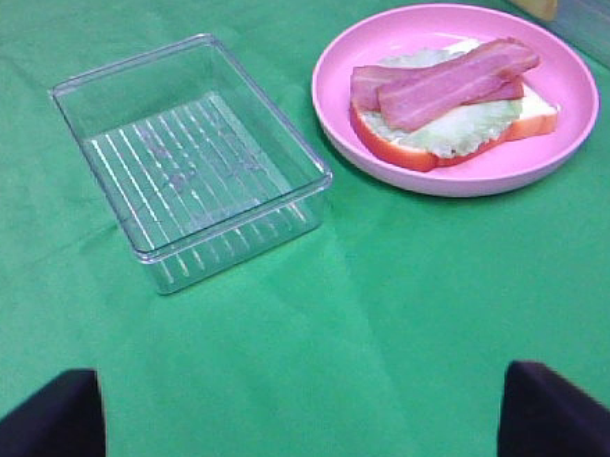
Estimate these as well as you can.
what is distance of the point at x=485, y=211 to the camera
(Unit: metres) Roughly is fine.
0.48 metres
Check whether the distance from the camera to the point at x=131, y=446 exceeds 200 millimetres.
yep
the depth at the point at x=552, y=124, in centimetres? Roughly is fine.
51 centimetres
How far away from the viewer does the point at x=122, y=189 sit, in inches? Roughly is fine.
20 inches
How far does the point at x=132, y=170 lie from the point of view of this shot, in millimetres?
511 millimetres
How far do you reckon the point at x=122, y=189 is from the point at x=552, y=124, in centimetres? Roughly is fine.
32 centimetres
